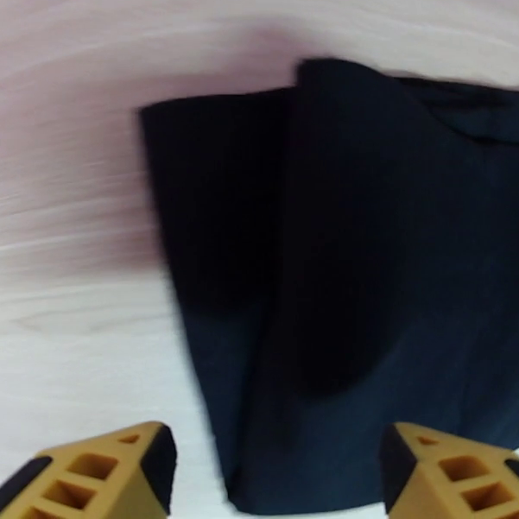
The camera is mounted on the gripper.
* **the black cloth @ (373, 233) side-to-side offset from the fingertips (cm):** right by 4
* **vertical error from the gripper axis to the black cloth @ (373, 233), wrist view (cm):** up by 3
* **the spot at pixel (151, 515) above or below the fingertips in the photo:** below
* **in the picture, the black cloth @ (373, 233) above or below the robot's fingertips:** above
